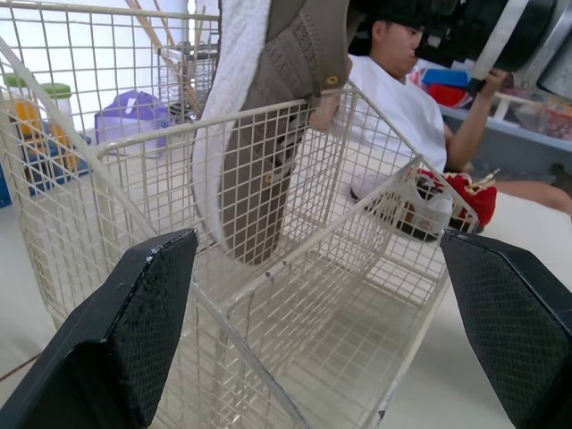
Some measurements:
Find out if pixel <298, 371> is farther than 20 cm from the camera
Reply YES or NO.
YES
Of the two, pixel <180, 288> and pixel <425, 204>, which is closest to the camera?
Pixel <180, 288>
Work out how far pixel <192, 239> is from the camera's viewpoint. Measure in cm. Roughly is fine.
Approximately 10 cm
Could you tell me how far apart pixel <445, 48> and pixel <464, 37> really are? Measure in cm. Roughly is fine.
Approximately 1 cm
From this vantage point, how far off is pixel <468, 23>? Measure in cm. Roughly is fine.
Approximately 20 cm
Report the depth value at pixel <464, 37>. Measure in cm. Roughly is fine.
Approximately 21 cm
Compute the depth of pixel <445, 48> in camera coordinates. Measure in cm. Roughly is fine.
Approximately 22 cm
